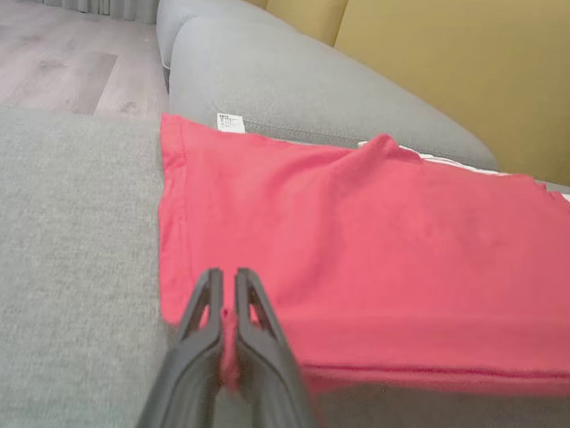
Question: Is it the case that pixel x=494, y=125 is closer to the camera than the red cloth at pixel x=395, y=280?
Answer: no

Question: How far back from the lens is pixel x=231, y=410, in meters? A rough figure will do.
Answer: 0.14 meters

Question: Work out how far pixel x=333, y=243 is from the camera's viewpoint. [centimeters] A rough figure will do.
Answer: 24 centimeters

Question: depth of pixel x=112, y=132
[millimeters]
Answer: 321 millimeters

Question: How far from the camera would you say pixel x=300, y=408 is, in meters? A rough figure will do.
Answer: 0.06 meters

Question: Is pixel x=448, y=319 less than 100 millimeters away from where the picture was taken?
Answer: no

